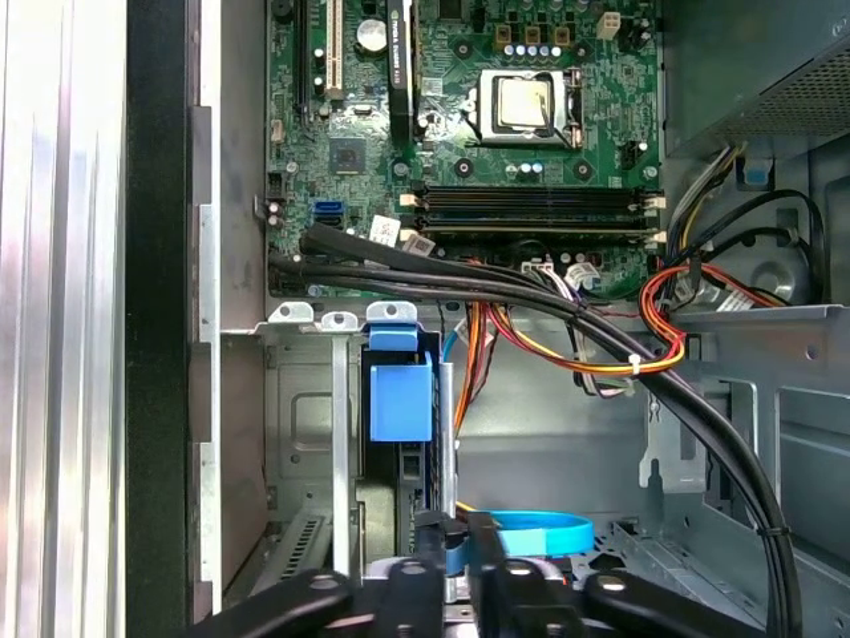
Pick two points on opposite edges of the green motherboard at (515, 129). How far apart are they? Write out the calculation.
Physical span ≈ 24.6 cm
Edges: (267, 129), (658, 129)
Span in the image = 658 - 267 = 391 px
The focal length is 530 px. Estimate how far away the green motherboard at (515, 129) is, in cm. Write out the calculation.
Depth = focal length · physical span / span in the image = 530 · 24.6 / 391 = 33.3 cm
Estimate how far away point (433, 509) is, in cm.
18.9
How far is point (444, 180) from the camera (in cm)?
32.6
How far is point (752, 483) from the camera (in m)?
0.215
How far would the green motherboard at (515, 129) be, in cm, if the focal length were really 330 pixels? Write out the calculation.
Depth = focal length · physical span / span in the image = 330 · 24.6 / 391 = 20.8 cm
